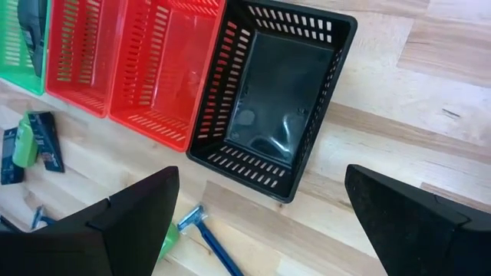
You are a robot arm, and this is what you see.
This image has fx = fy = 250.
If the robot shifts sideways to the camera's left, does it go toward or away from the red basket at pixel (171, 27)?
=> toward
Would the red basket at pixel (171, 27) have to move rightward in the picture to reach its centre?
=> yes
